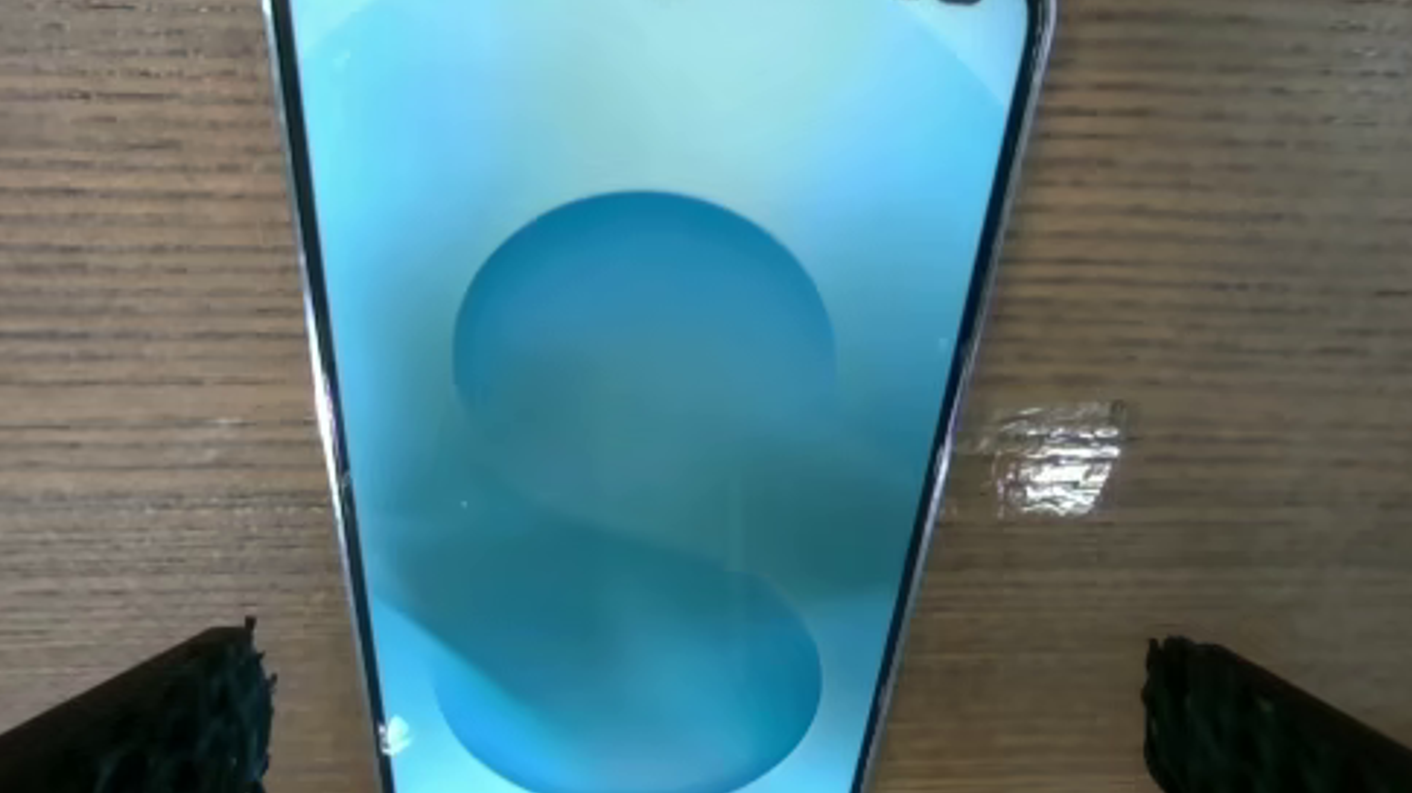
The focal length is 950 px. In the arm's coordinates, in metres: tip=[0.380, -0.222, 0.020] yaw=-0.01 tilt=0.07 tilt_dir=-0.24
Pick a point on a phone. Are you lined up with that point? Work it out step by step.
Phone: at (654, 112)
Going straight down, the gripper lands at: (705, 541)
Offset right in the picture ≈ -0.005 m
Offset up in the picture ≈ 0.052 m
Picture right, in the arm's axes = (cos(yaw), sin(yaw)) = (cos(-0.01), sin(-0.01)) = (1.000, -0.010)
Picture up, in the arm's axes = (-sin(yaw), cos(yaw)) = (0.010, 1.000)
Move = offset right * picture right + offset up * picture up = -0.005 * (1.000, -0.010) + 0.052 * (0.010, 1.000) = (-0.004, 0.052) m
New position = tip + move = (0.380, -0.222) + (-0.004, 0.052) = (0.376, -0.170) m
Length of the move = sqrt((-0.004)^2 + 0.052^2) = 0.052 m
Lined up (within 0.02 m)? 0.052 >= 0.02, so no
